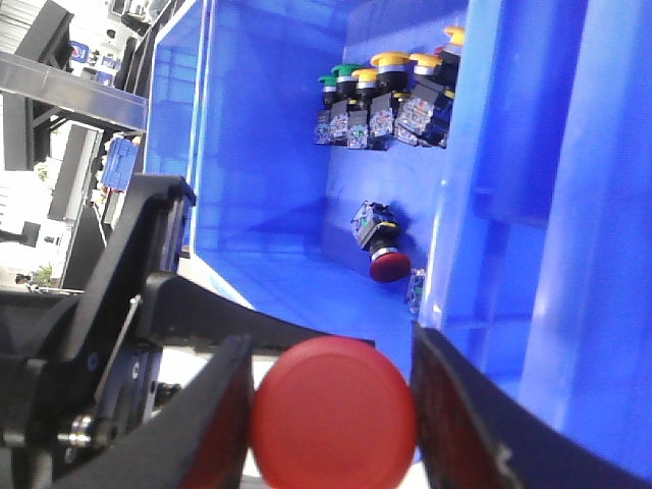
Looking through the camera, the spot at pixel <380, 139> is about 47.8 cm away.
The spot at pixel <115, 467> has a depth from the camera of 6.7 cm.
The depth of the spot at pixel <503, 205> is 18.5 cm.
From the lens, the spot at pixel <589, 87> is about 13.2 cm away.
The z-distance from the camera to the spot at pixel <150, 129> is 90.5 cm.
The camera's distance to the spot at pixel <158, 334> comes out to 14.7 cm.
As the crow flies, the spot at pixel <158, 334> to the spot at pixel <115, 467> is 8.3 cm.
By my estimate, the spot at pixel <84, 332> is 13.8 cm from the camera.
